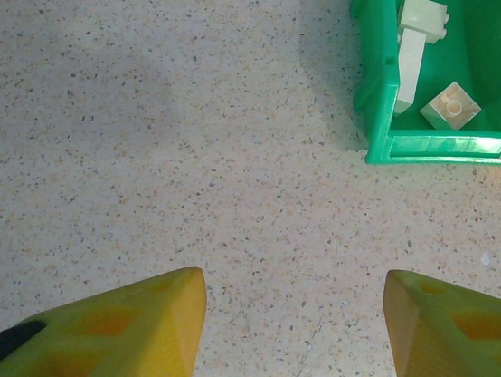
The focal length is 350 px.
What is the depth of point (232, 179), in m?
0.278
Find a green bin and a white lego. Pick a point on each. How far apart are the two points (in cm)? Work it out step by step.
Green bin: at (495, 50), depth ≈ 27.6 cm
White lego: at (453, 109), depth ≈ 28.2 cm
Difference across the image ≈ 5.6 cm
Depth difference = 28.2 − 27.6 = 0.6 cm
Straight-line distance = √(difference across the image² + depth difference²) = √(5.6² + 0.6²) = 5.6 cm
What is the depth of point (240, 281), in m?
0.261
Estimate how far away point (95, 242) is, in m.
0.258
